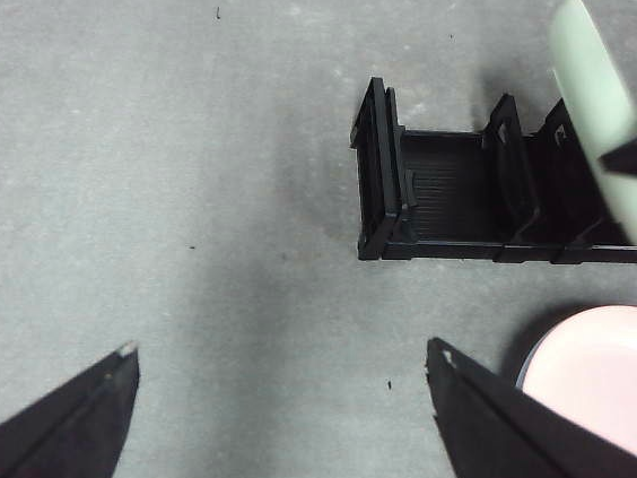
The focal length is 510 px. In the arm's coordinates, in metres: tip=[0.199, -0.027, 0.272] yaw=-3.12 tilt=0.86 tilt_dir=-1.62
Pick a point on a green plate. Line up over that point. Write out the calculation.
Green plate: at (598, 87)
Going straight down, the gripper lands at: (257, 457)
Gap right in the image ~ 0.190 m
Gap up in the image ~ 0.186 m
Image right, in the arm's axes = (cos(yaw), sin(yaw)) = (cos(-3.12), sin(-3.12)) = (-1.000, -0.022)
Image up, in the arm's axes = (-sin(yaw), cos(yaw)) = (0.022, -1.000)
Move = gap right * image right + gap up * image up = 0.190 * (-1.000, -0.022) + 0.186 * (0.022, -1.000) = (-0.186, -0.190) m
Goal = tip + move = (0.199, -0.027) + (-0.186, -0.190) = (0.013, -0.217) m
Distance to move = sqrt((-0.186)**2 + (-0.190)**2) = 0.266 m
Lined up before moving (within 0.02 m)? 0.266 >= 0.02, so no
